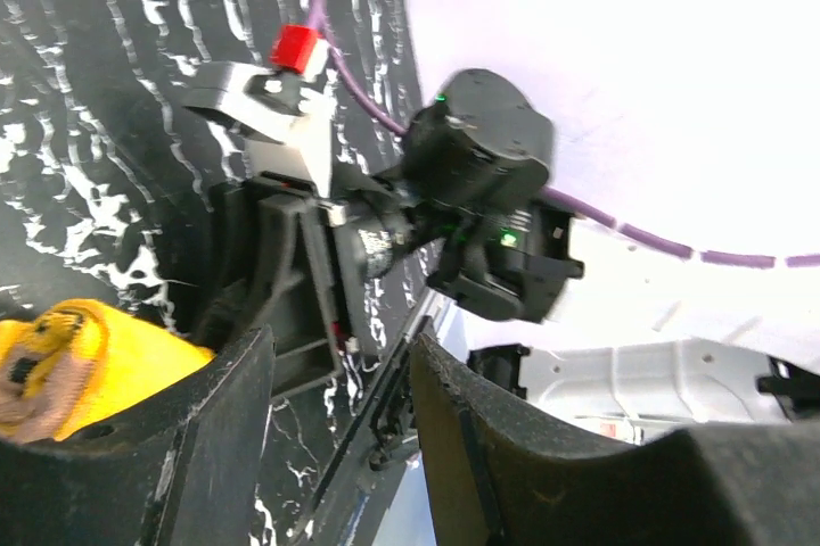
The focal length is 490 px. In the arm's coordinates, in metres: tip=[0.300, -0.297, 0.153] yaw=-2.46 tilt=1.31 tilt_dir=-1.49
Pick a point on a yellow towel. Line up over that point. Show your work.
Yellow towel: pixel (71, 366)
Spot straight below the gripper: (130, 331)
Gap right in the picture ≈ -0.020 m
Gap up in the picture ≈ -0.011 m
Picture right, in the arm's axes = (cos(yaw), sin(yaw)) = (cos(-2.46), sin(-2.46)) = (-0.777, -0.630)
Picture up, in the arm's axes = (-sin(yaw), cos(yaw)) = (0.630, -0.777)
Move = gap right × picture right + gap up × picture up = -0.020 × (-0.777, -0.630) + (-0.011) × (0.630, -0.777) = (0.009, 0.021) m
Target = tip + move = (0.300, -0.297) + (0.009, 0.021) = (0.309, -0.276) m
Distance to move = √(0.009² + 0.021²) = 0.023 m
Lined up before moving (within 0.02 m)? 0.023 ≥ 0.02, so no
